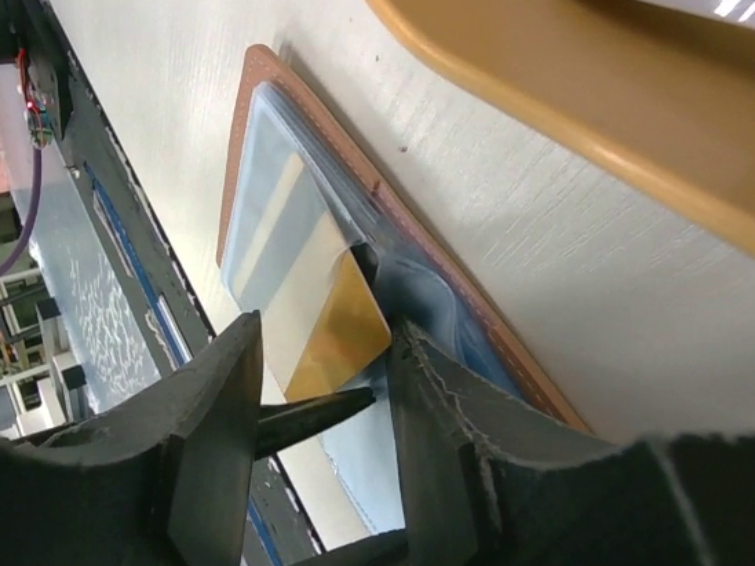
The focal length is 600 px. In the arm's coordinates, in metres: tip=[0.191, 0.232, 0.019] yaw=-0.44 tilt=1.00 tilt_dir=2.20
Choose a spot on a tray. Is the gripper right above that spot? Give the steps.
Tray: at (631, 103)
Going straight down, the gripper lands at: (339, 317)
Offset right in the image ≈ 0.075 m
Offset up in the image ≈ 0.071 m
Image right, in the arm's axes = (cos(yaw), sin(yaw)) = (cos(-0.44), sin(-0.44)) = (0.905, -0.426)
Image up, in the arm's axes = (-sin(yaw), cos(yaw)) = (0.426, 0.905)
Move = offset right * image right + offset up * image up = 0.075 * (0.905, -0.426) + 0.071 * (0.426, 0.905) = (0.098, 0.032) m
Target = tip + move = (0.191, 0.232) + (0.098, 0.032) = (0.289, 0.264) m
Distance to move = sqrt(0.098^2 + 0.032^2) = 0.103 m
Lined up (within 0.02 m)? 0.103 >= 0.02, so no
